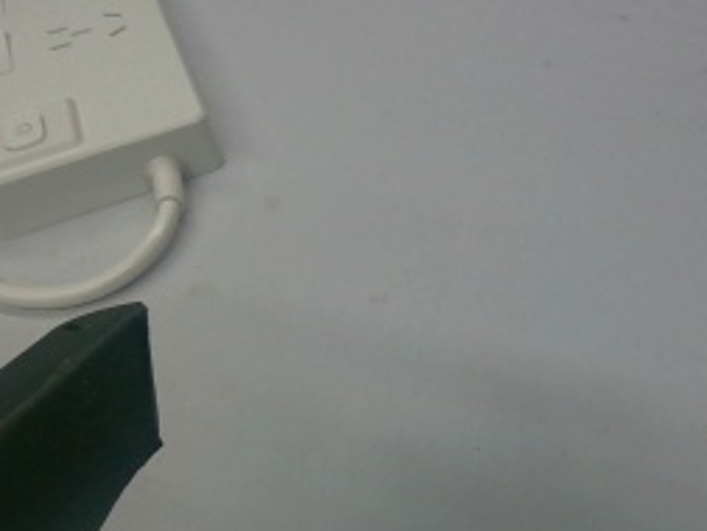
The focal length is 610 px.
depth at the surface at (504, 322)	18.7 centimeters.
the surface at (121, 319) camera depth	8.4 centimeters.
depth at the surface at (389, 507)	15.7 centimeters.
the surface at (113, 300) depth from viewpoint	20.4 centimeters.
